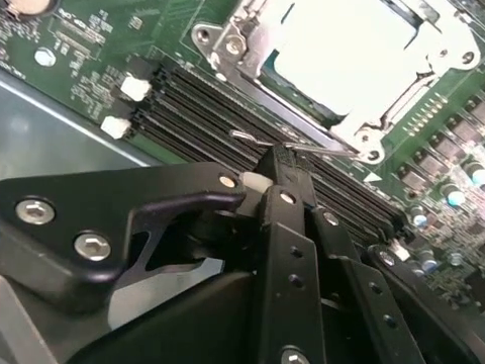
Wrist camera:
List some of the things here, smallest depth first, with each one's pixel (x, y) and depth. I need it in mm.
black memory slot: [189, 116]; 181 mm
cylindrical capacitor: [455, 197]; 191 mm
cylindrical capacitor: [418, 217]; 199 mm
cylindrical capacitor: [426, 260]; 214 mm
cylindrical capacitor: [415, 268]; 219 mm
cylindrical capacitor: [456, 259]; 219 mm

